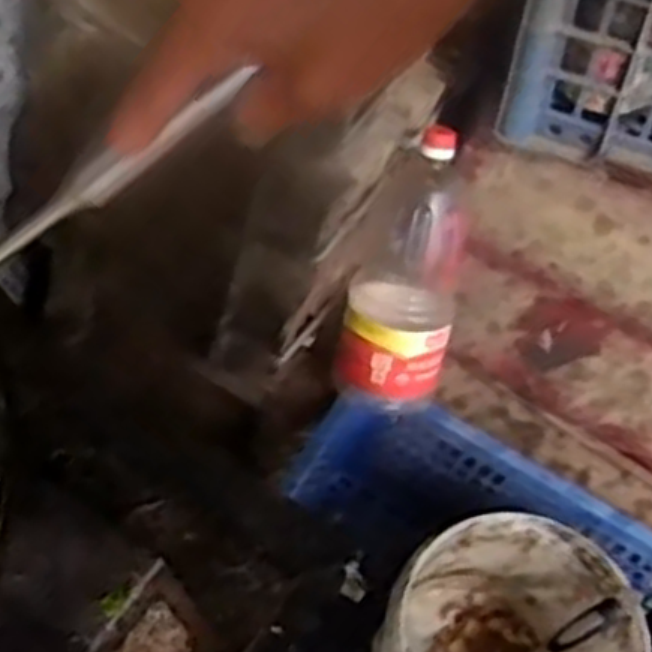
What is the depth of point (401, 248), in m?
1.102
